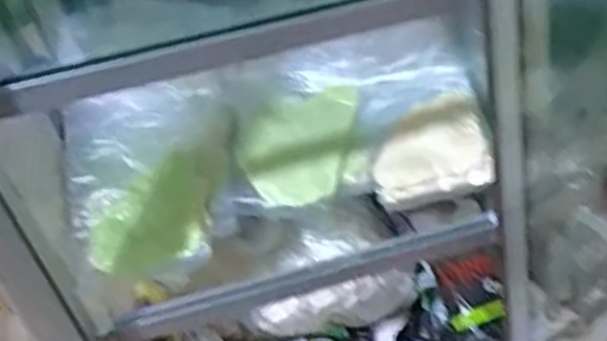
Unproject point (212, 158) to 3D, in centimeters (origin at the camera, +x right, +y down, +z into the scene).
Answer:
(-7.2, -1.1, 64.4)

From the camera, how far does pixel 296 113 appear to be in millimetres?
650

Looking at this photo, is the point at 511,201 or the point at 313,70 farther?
the point at 313,70

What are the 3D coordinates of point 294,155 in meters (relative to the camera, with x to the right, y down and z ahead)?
(-0.007, -0.013, 0.633)

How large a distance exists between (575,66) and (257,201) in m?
0.406

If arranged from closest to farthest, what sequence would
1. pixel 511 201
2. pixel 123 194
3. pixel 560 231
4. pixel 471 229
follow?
pixel 511 201
pixel 471 229
pixel 123 194
pixel 560 231

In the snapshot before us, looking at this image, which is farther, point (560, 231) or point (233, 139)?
point (560, 231)

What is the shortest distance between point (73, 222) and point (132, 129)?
88 millimetres

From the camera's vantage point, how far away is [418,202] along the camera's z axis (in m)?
0.600

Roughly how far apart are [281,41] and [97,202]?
0.827ft

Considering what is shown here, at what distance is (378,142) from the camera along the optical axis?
0.627 metres

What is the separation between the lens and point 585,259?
0.718 metres

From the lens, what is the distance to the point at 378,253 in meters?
0.574

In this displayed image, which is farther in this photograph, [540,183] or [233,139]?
[540,183]

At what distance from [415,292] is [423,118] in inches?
7.77

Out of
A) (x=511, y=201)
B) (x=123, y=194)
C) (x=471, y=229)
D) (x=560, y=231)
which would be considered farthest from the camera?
(x=560, y=231)

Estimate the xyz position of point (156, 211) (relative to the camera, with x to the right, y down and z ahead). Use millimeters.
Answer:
(-110, 30, 611)

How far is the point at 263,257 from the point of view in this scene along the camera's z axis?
68.6 centimetres

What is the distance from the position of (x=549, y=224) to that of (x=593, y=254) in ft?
0.184

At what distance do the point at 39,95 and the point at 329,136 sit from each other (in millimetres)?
247

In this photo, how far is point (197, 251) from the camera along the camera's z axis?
2.012 ft

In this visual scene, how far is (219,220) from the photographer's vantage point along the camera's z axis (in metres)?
0.628

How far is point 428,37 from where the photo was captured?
0.655m
